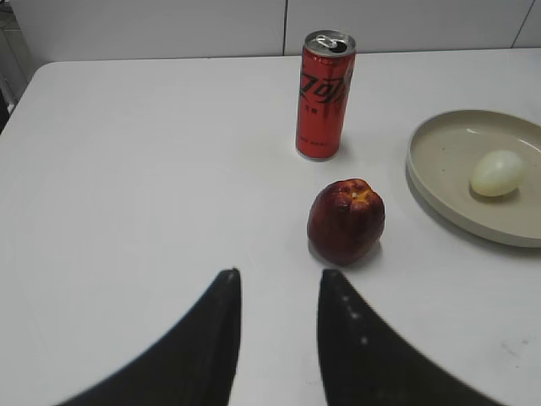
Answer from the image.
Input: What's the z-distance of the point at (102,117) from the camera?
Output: about 0.540 m
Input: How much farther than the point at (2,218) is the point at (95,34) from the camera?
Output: about 0.194 m
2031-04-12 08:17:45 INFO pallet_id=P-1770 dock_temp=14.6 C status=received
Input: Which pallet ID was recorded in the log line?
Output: The recorded pallet ID was P-1770.
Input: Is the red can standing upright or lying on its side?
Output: Standing upright
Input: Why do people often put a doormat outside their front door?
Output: It lets people wipe dirt and moisture off their shoes before going inside.
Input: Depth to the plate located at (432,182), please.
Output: about 0.446 m
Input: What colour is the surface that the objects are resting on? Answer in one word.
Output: White
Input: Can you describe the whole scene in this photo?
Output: A red drink can and a dark red, round fruit-like object sit on a white surface. To the right, a shallow round dish holds a pale, egg-shaped object. Two dark gripper fingers reach in from the bottom edge.
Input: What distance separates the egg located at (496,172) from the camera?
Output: about 0.412 m
